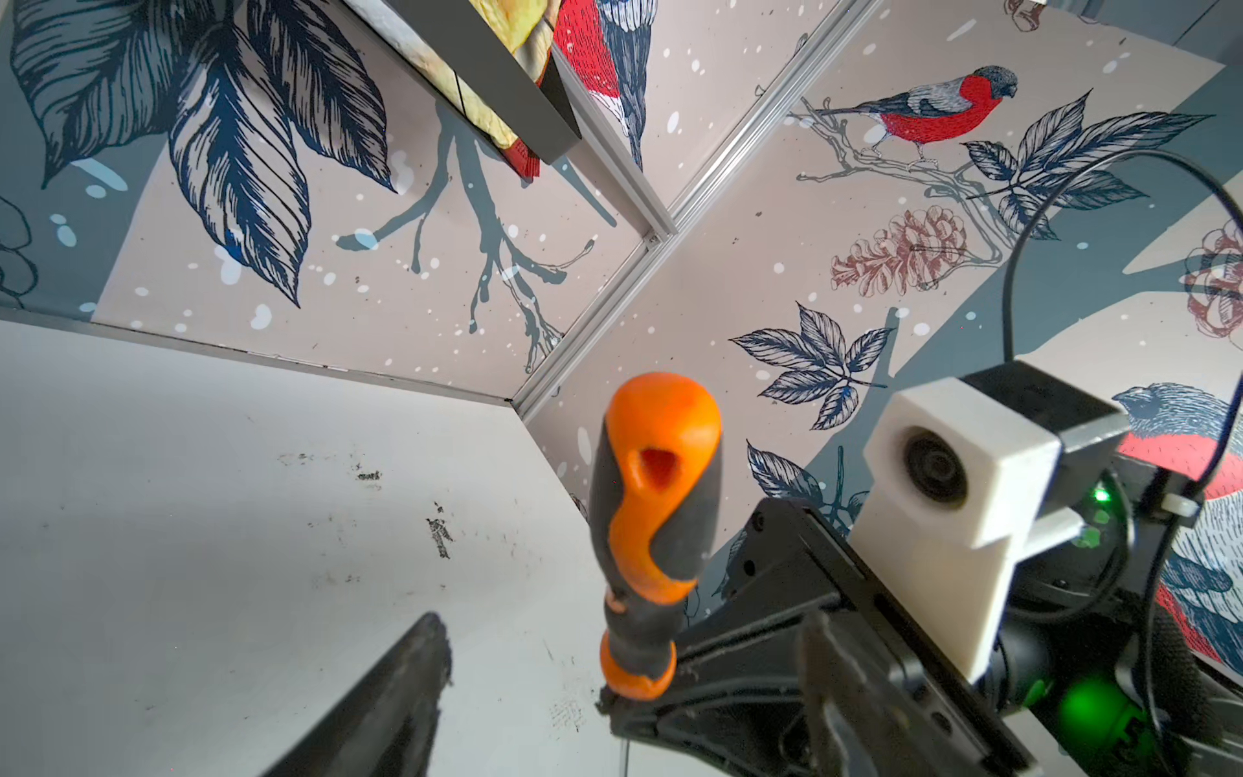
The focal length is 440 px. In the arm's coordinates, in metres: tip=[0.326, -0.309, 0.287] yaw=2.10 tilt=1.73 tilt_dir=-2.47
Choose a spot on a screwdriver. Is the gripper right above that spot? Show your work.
Screwdriver: at (653, 500)
Spot straight below the gripper: (615, 631)
Gap right in the picture ≈ -0.019 m (measured parallel to the ground, though from here the point appears right of the landing spot)
Gap up in the picture ≈ -0.013 m (measured parallel to the ground, though from here the point appears above the landing spot)
Picture right, in the arm's axes = (cos(yaw), sin(yaw)) = (cos(2.10), sin(2.10)) = (-0.505, 0.863)
Picture up, in the arm's axes = (-sin(yaw), cos(yaw)) = (-0.863, -0.505)
Move = gap right × picture right + gap up × picture up = -0.019 × (-0.505, 0.863) + (-0.013) × (-0.863, -0.505) = (0.021, -0.010) m
New position = tip + move = (0.326, -0.309) + (0.021, -0.010) = (0.347, -0.319) m
Length of the move = √(0.021² + (-0.010)²) = 0.023 m
Lined up (within 0.02 m)? 0.023 ≥ 0.02, so no
